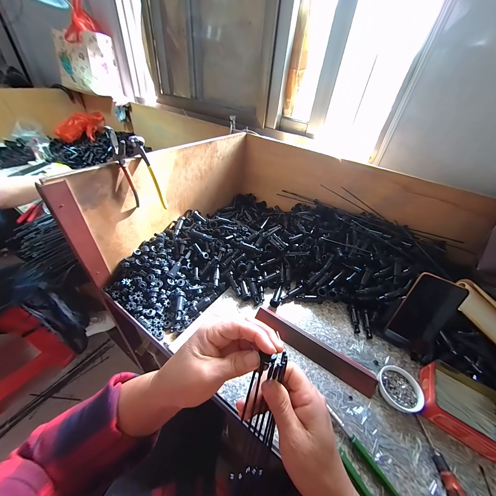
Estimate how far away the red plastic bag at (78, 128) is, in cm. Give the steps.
Edge pixels: (54, 130), (104, 125)
Physical size ≈ 29.4 cm
Size in pixels = √((104 − 54)² + (130 − 125)²) = 50 px
Focal length ≈ 210 px
Distance = focal length × physical size / size in pixels = 210 × 29.4 / 50 = 123.5 cm
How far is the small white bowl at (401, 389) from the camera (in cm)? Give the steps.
Edge pixels: (380, 369), (421, 410)
Physical size ≈ 10.8 cm
Size in pixels = √((421 − 380)² + (410 − 369)²) = 58 px
Distance = focal length × physical size / size in pixels = 210 × 10.8 / 58 = 39.1 cm
